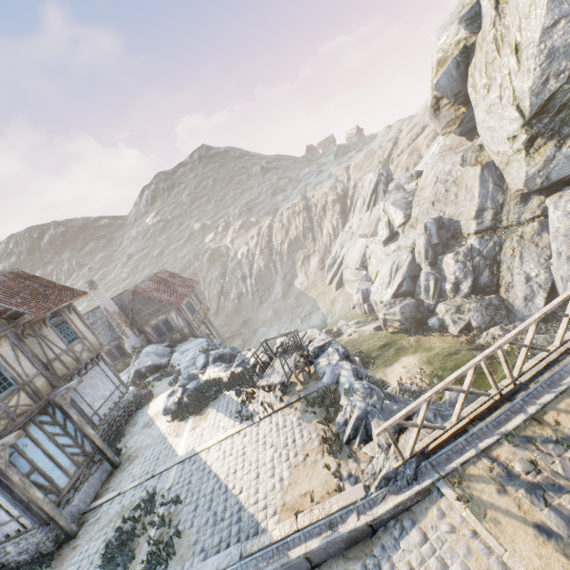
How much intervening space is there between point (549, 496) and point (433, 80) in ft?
98.6

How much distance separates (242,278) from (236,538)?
47.8 meters

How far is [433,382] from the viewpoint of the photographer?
16484 millimetres

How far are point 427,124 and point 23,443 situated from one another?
2466 inches

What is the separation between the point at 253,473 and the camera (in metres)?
8.09

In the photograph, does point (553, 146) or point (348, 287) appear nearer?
point (553, 146)

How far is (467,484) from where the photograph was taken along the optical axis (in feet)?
17.1

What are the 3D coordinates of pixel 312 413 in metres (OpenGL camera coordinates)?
(0.86, -4.06, -9.00)

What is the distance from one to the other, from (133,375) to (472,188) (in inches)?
1150

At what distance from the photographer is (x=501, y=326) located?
1891 cm

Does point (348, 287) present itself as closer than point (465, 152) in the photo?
No

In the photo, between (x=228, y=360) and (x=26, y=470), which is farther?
(x=228, y=360)

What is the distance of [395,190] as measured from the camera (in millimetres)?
33750

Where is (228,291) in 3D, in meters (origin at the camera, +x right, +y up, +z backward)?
(-10.41, -1.23, -52.47)

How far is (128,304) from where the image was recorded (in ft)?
83.0

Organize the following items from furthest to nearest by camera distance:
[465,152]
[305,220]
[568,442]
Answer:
[305,220], [465,152], [568,442]

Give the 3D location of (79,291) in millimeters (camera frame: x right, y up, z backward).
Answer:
(-11559, -376, -16047)

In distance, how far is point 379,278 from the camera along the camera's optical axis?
29.9 metres

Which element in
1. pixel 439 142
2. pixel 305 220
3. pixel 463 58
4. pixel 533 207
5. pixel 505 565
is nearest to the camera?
pixel 505 565

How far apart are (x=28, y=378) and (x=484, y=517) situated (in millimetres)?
14281

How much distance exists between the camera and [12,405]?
32.5 feet

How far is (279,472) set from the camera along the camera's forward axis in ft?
25.2

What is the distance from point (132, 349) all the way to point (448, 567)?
24356 millimetres
